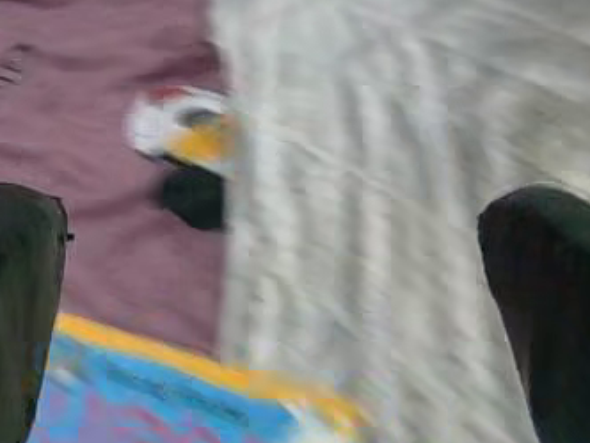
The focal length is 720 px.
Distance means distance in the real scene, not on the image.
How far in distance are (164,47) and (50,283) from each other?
1.497ft

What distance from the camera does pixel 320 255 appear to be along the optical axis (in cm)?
41.8

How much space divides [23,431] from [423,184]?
40.2cm

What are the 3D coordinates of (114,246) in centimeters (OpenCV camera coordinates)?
(-9.6, 1.3, 38.1)

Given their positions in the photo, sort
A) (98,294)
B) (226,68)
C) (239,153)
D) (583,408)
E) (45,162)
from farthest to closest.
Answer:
(226,68) → (239,153) → (45,162) → (98,294) → (583,408)

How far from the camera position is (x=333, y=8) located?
0.640m

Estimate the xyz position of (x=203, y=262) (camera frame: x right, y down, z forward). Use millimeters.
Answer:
(-50, 22, 395)

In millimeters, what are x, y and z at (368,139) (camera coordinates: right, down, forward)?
(49, -56, 501)

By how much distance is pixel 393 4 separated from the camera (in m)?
0.649

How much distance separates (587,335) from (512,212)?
0.90 inches

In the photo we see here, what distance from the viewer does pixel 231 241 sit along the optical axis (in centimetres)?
42.1

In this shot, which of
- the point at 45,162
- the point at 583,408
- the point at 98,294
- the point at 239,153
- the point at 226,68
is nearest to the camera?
the point at 583,408

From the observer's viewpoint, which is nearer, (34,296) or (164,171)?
(34,296)

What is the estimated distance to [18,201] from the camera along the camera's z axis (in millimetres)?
85

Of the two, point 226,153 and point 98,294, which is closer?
point 98,294

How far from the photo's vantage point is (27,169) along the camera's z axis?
41.5cm

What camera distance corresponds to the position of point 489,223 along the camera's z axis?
10.7cm

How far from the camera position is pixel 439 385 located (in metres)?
0.360

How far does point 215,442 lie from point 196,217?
0.472 ft

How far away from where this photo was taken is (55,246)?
9.5 cm

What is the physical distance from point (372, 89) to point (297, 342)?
241 millimetres

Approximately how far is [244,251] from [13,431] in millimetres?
334

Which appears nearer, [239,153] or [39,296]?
[39,296]
